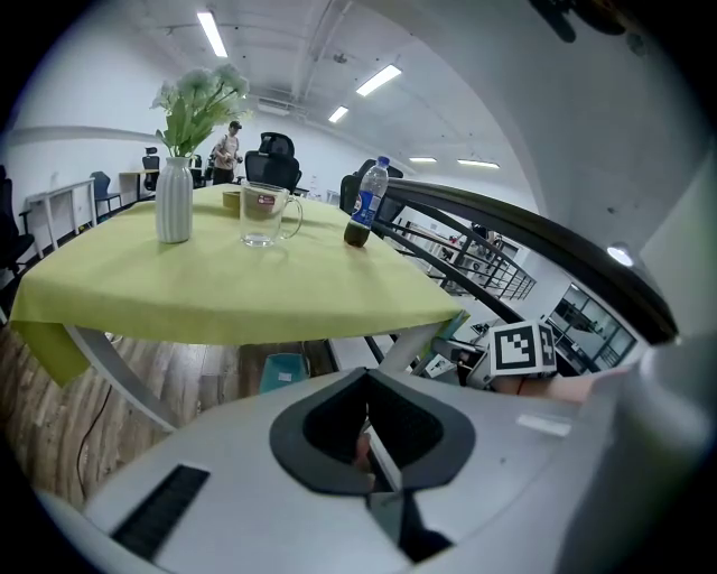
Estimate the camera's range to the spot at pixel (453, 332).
That's 29.7 cm.
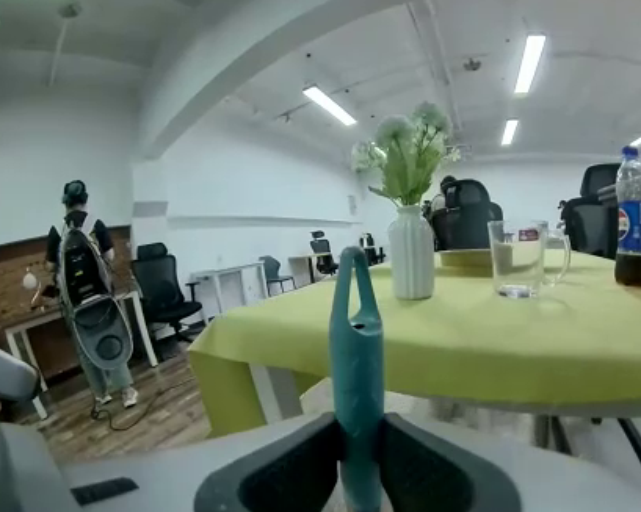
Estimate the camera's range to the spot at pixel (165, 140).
That's 219.9 cm.
